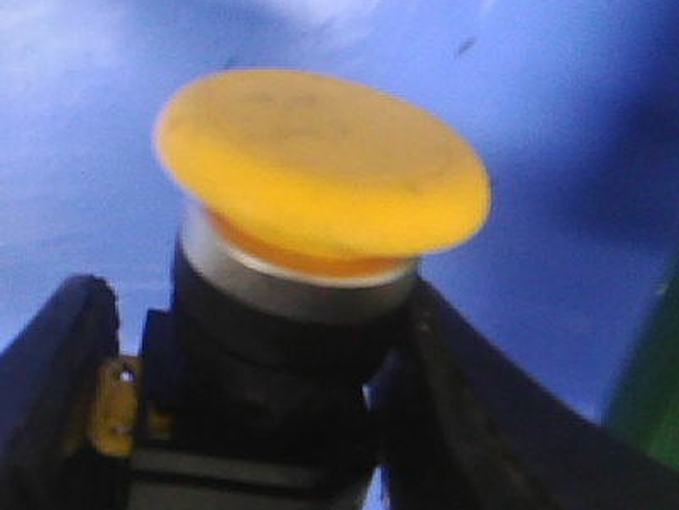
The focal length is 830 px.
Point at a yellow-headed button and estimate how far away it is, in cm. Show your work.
Location: (314, 166)
Opposite edges: (161, 160), (487, 181)
Apparent size = sqrt((487 - 161)^2 + (181 - 160)^2) = 327 px
Real size ≈ 4.2 cm
Distance from the camera = focal length * real size / apparent size = 830 * 4.2 / 327 = 10.7 cm
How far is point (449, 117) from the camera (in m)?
0.18
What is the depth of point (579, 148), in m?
0.18
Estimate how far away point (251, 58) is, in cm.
16.9
